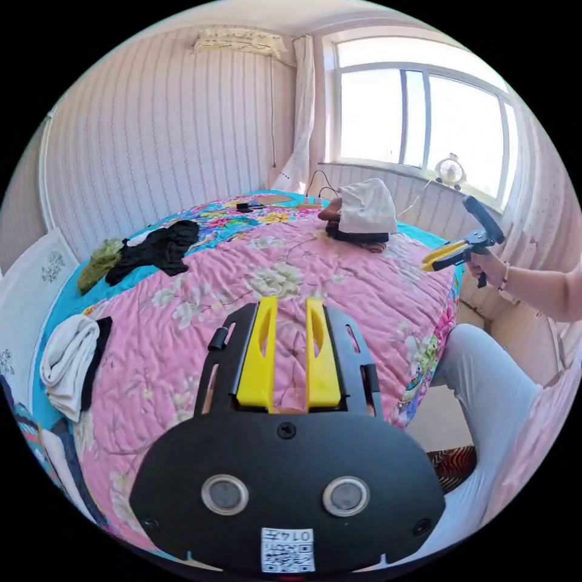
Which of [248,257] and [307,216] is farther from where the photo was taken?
[307,216]

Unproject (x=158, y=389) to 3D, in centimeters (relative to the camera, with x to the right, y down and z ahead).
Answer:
(-29.1, 19.9, 26.2)

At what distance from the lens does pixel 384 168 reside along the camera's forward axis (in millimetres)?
1374

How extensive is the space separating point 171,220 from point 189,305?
131.0 cm

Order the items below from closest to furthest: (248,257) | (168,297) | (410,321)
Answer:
(410,321) < (168,297) < (248,257)

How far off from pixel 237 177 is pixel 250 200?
2.122 feet

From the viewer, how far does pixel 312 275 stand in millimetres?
550

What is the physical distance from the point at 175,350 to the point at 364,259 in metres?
0.685

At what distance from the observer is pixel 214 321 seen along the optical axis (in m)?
0.423

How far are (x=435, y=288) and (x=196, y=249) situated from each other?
3.415 ft

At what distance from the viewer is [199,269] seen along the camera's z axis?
0.585 metres

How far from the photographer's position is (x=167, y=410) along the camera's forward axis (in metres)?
0.232

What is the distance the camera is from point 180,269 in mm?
596

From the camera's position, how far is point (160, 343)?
0.353m

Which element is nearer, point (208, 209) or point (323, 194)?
point (208, 209)

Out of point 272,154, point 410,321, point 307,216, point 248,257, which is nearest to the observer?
point 410,321

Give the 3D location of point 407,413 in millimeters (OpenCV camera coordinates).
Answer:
(258, 269, 284)

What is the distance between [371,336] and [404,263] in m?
0.422

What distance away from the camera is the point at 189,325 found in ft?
1.324

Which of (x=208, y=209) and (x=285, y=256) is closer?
(x=285, y=256)

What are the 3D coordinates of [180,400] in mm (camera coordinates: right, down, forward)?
(-223, 204, 254)

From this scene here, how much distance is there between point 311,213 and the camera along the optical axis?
110.7 cm

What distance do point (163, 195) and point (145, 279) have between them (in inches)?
51.83
